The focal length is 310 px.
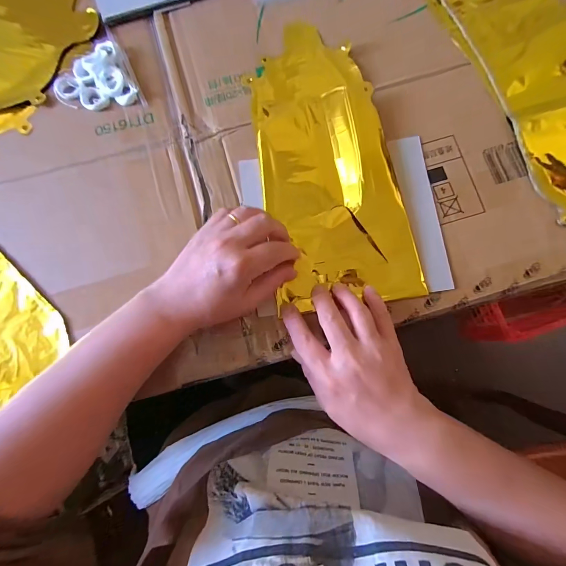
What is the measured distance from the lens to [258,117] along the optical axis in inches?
13.09

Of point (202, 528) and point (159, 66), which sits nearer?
point (202, 528)

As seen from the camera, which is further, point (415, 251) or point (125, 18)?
point (125, 18)

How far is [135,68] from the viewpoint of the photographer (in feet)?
1.172

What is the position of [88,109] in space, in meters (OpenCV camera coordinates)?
(-0.214, -0.190, 0.343)

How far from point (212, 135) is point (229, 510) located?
13.78 inches

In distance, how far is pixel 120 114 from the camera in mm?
346

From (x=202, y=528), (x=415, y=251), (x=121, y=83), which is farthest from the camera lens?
(x=121, y=83)

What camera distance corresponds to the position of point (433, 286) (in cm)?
30.4

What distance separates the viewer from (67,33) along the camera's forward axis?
38.3 centimetres

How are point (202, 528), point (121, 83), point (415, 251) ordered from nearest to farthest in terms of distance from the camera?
point (202, 528) → point (415, 251) → point (121, 83)

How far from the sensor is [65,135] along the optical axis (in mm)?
341

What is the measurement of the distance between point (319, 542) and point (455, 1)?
21.67 inches

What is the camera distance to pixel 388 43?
1.177 feet

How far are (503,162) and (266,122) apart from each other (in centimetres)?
25.3

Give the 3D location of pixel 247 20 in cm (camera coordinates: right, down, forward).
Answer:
(-4.2, -30.9, 36.9)

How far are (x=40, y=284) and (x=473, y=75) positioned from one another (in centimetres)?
50.5

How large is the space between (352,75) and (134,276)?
30.6 cm

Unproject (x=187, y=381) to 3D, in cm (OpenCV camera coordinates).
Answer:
(-8.9, 9.1, 29.2)

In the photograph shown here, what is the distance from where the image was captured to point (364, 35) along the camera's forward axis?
0.361 m

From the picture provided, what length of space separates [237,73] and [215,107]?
4.9 centimetres

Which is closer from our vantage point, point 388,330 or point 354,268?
point 388,330

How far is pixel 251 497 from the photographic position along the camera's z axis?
0.792 feet
